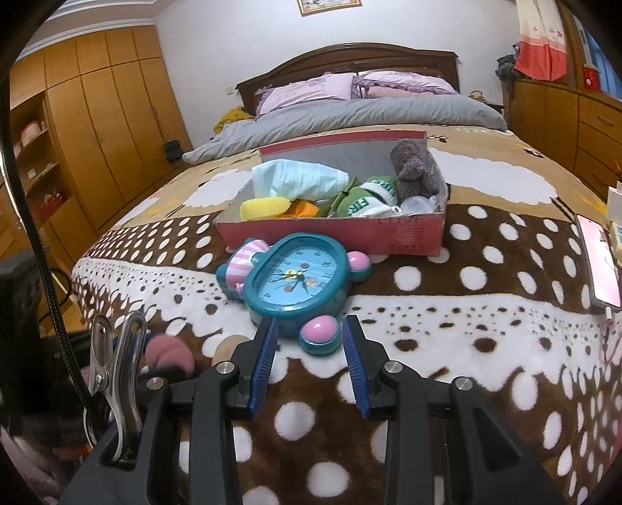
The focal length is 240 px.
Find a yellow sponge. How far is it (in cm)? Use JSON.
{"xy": [266, 207], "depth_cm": 27.7}
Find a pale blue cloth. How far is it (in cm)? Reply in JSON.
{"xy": [290, 179], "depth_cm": 30.0}
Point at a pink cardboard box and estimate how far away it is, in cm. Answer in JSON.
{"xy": [359, 153], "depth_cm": 33.1}
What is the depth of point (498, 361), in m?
0.124
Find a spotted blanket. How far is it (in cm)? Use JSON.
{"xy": [500, 311], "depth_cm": 15.2}
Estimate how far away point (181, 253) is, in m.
0.348
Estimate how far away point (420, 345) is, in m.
0.160
